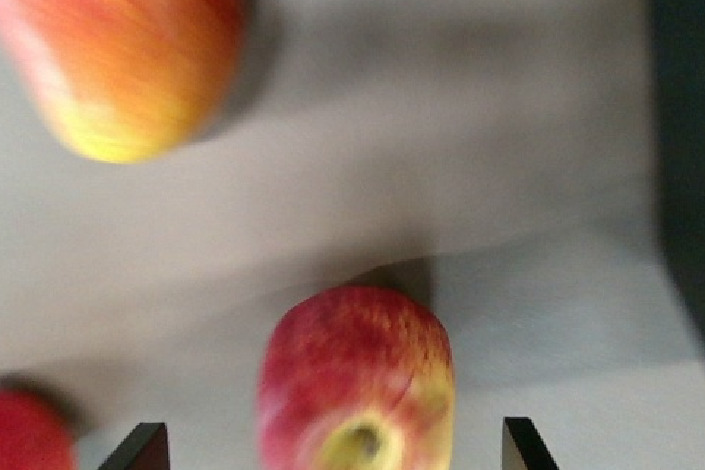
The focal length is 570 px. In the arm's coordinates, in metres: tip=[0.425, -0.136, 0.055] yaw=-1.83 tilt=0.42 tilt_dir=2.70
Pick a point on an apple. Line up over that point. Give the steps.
Apple: at (356, 400)
Where the gripper would land: (341, 418)
Error right in the picture ≈ 0.005 m
Error up in the picture ≈ 0.005 m
Picture right, in the arm's axes = (cos(yaw), sin(yaw)) = (cos(-1.83), sin(-1.83)) = (-0.256, -0.967)
Picture up, in the arm's axes = (-sin(yaw), cos(yaw)) = (0.967, -0.256)
Move = error right * picture right + error up * picture up = 0.005 * (-0.256, -0.967) + 0.005 * (0.967, -0.256) = (0.004, -0.006) m
Target = tip + move = (0.425, -0.136) + (0.004, -0.006) = (0.429, -0.142) m
Distance to move = sqrt(0.004^2 + (-0.006)^2) = 0.007 m
Lined up to begin with (within 0.02 m)? 0.007 < 0.02, so yes
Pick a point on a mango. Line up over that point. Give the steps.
Mango: at (92, 0)
Where the gripper would land: (341, 418)
Error right in the picture ≈ -0.048 m
Error up in the picture ≈ 0.118 m
Picture right, in the arm's axes = (cos(yaw), sin(yaw)) = (cos(-1.83), sin(-1.83)) = (-0.256, -0.967)
Picture up, in the arm's axes = (-sin(yaw), cos(yaw)) = (0.967, -0.256)
Move = error right * picture right + error up * picture up = -0.048 * (-0.256, -0.967) + 0.118 * (0.967, -0.256) = (0.126, 0.016) m
Target = tip + move = (0.425, -0.136) + (0.126, 0.016) = (0.551, -0.120) m
Distance to move = sqrt(0.126^2 + 0.016^2) = 0.127 m
Lined up to begin with (within 0.02 m)? 0.127 >= 0.02, so no
